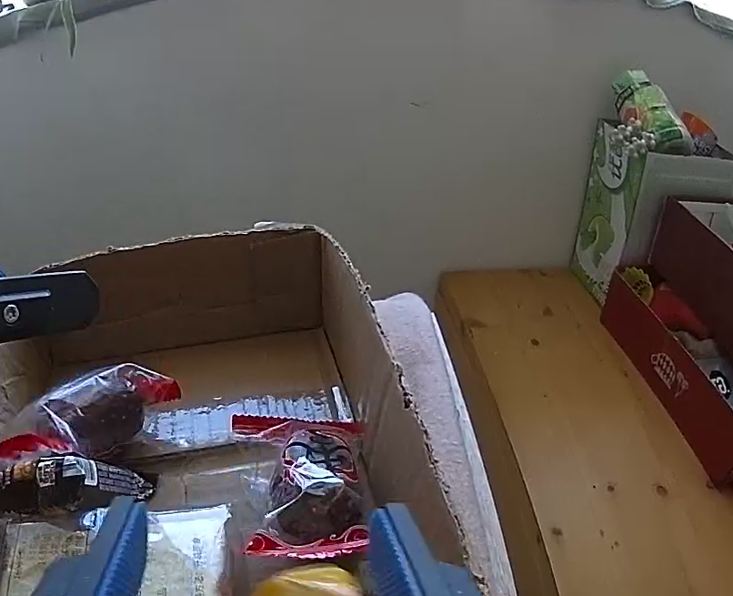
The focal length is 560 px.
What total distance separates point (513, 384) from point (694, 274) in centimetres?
27.3

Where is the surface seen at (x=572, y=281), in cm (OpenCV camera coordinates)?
(31.6, -3.2, 81.7)

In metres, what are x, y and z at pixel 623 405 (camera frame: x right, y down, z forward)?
(0.311, 0.115, 0.611)

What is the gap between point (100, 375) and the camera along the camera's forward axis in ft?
0.715

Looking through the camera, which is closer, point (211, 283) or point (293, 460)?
point (293, 460)

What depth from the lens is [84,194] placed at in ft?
2.125

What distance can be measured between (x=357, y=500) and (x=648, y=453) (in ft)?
1.636

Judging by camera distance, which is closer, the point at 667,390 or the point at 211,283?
the point at 211,283

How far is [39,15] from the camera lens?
1.668ft

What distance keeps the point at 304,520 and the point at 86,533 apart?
7.1cm

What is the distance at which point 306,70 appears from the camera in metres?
0.621

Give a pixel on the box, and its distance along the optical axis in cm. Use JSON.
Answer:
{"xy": [346, 306], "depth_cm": 24.7}

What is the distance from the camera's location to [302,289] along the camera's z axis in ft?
0.944

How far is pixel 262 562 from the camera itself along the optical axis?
0.532 ft

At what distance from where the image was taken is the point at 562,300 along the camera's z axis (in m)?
0.775

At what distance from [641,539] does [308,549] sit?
0.449 m

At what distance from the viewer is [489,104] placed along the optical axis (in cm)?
68.1

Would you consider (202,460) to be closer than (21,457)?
No
